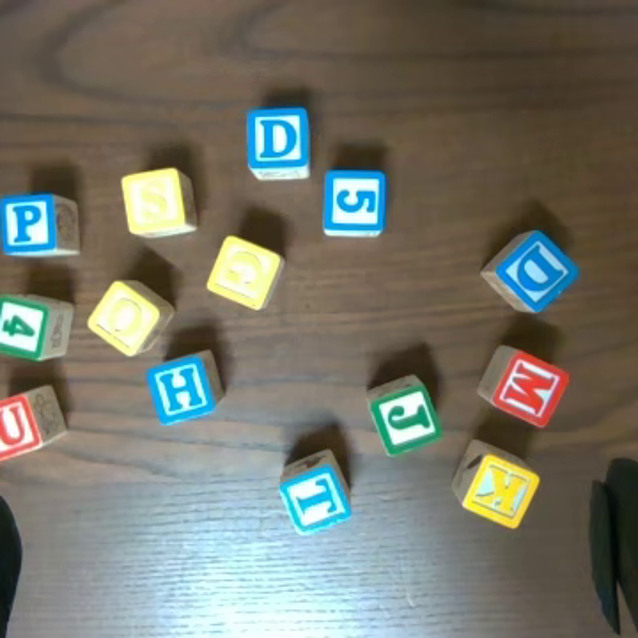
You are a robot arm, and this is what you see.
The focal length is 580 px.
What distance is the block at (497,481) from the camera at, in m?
0.288m
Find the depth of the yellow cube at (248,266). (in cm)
29.4cm
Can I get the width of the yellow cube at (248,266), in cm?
3.2cm
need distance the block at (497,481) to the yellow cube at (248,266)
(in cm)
16.5cm
